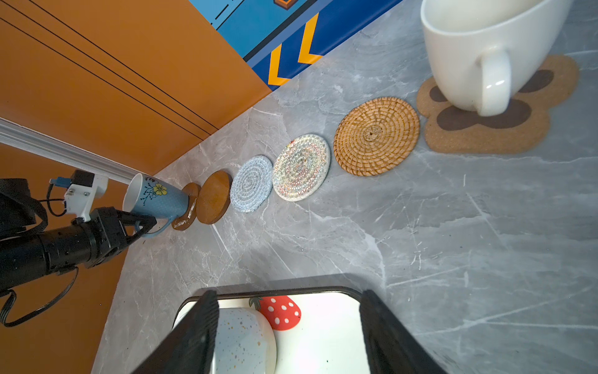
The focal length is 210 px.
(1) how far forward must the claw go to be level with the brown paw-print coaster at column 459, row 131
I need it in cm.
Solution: about 14.7 cm
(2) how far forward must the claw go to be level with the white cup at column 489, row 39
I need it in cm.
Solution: about 9.5 cm
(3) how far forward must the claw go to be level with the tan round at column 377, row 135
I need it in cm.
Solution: about 20.1 cm
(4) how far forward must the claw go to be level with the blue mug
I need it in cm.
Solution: about 29.7 cm
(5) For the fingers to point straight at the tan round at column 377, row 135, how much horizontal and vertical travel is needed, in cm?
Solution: right: 11.2 cm, up: 1.6 cm
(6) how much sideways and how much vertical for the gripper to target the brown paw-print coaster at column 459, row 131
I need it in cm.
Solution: right: 17.3 cm, up: 3.4 cm
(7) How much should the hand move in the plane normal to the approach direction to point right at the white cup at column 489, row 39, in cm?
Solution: right: 12.8 cm, up: 10.3 cm
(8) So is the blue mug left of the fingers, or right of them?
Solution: left
